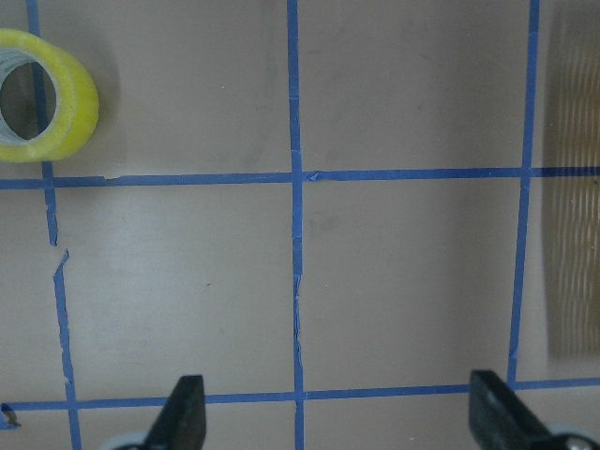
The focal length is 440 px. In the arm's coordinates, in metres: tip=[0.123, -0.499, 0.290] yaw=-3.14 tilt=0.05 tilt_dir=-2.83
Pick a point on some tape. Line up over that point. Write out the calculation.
Tape: pixel (82, 104)
Going straight down, the gripper lands at: (300, 253)
Error right in the image ≈ -0.191 m
Error up in the image ≈ 0.145 m
Image right, in the arm's axes = (cos(yaw), sin(yaw)) = (cos(-3.14), sin(-3.14)) = (-1.000, -0.002)
Image up, in the arm's axes = (-sin(yaw), cos(yaw)) = (0.002, -1.000)
Move = error right × image right + error up × image up = -0.191 × (-1.000, -0.002) + 0.145 × (0.002, -1.000) = (0.191, -0.145) m
Goal = tip + move = (0.123, -0.499) + (0.191, -0.145) = (0.314, -0.644) m
Length of the move = √(0.191² + (-0.145)²) = 0.240 m
Lined up already (within 0.02 m)? 0.240 ≥ 0.02, so no
